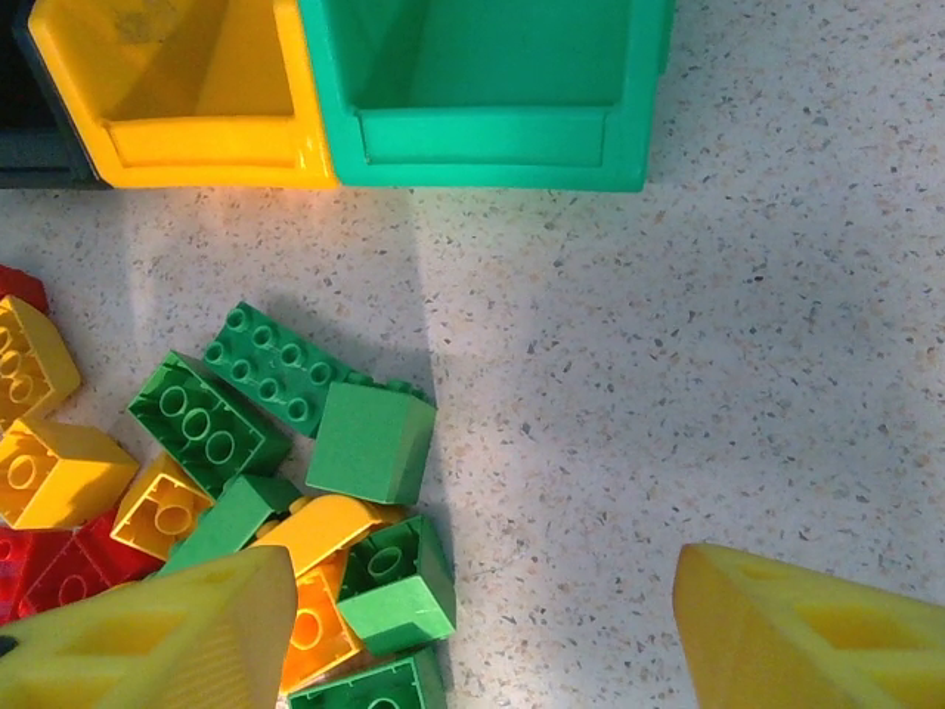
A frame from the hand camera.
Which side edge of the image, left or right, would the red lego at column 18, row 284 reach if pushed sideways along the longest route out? Right
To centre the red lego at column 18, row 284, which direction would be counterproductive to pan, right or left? Right
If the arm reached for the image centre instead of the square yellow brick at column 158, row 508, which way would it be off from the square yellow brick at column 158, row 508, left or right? Right
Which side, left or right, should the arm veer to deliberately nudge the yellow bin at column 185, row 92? Left
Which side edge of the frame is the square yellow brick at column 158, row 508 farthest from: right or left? Right
